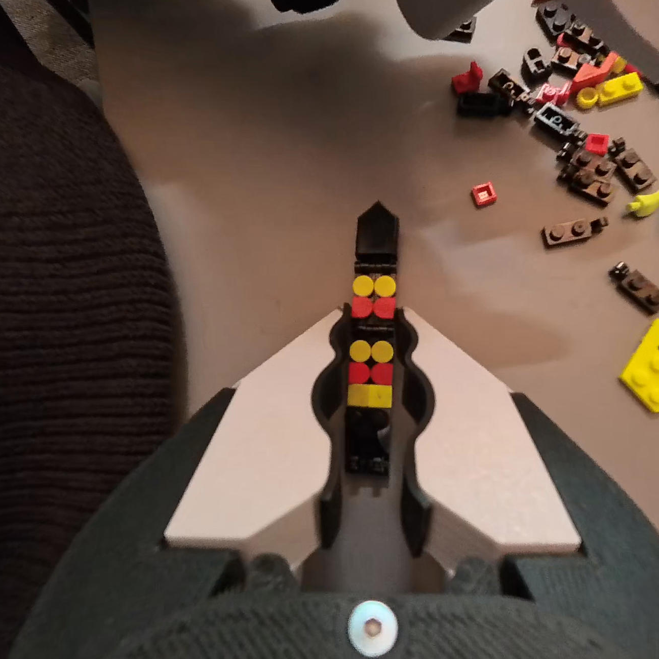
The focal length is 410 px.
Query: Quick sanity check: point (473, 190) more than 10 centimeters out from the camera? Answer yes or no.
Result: Yes
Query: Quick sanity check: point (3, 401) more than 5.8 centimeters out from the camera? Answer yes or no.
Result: Yes
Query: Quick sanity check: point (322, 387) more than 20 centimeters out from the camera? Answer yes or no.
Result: No
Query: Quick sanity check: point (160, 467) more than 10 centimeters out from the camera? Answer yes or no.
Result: No
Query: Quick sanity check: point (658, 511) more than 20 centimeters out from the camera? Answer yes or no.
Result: No
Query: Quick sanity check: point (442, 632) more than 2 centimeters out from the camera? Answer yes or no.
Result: Yes
